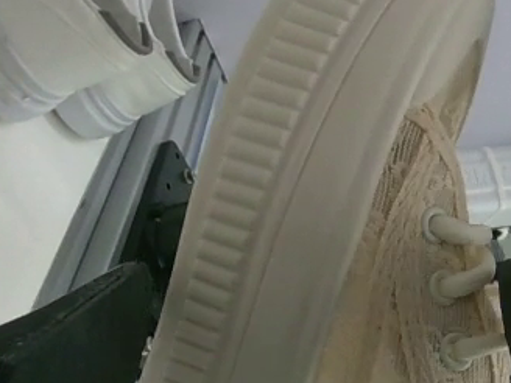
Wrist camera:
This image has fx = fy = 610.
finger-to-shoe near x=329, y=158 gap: 4.2 cm.
